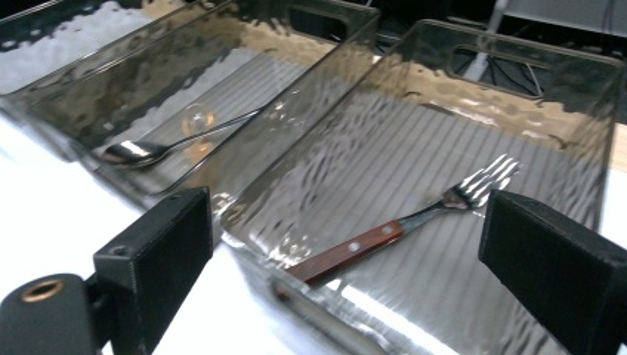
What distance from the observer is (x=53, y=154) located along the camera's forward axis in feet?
1.02

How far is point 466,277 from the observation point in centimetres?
20.9

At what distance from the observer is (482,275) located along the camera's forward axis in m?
0.21

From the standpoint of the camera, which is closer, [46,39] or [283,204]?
[283,204]

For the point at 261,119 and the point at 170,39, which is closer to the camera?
the point at 261,119

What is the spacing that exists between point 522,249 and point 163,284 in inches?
3.37

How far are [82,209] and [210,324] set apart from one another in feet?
0.52

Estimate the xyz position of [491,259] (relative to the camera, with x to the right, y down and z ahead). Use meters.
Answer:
(0.051, 0.023, 0.091)

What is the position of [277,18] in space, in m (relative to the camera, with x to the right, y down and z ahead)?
(-0.041, -0.187, 0.372)

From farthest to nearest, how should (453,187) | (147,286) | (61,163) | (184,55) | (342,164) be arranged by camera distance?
(184,55)
(61,163)
(342,164)
(453,187)
(147,286)

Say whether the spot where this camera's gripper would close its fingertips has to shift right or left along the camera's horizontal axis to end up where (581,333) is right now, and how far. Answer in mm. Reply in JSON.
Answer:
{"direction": "right", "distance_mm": 46}

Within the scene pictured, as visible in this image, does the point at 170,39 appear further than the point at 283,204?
Yes

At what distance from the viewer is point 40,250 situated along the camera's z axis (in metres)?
0.24

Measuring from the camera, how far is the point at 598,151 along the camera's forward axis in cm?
18.3

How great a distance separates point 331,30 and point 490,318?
0.31m

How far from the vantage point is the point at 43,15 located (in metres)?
0.36

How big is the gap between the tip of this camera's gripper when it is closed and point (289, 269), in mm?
110

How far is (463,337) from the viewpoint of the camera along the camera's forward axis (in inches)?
7.37

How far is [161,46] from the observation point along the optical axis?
322mm

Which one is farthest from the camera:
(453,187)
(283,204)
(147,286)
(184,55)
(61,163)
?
(184,55)

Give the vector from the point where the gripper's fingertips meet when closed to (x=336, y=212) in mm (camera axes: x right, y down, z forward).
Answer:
(9, 17, 135)

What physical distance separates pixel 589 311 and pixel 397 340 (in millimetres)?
141

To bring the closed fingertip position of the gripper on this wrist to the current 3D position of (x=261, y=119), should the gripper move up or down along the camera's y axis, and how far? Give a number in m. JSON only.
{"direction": "up", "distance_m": 0.048}

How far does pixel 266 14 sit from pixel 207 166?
261 mm

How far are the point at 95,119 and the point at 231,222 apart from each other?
0.22 m

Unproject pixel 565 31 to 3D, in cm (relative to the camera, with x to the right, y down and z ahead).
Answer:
(112.1, -65.3, 141.2)

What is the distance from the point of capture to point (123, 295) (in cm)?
5.9
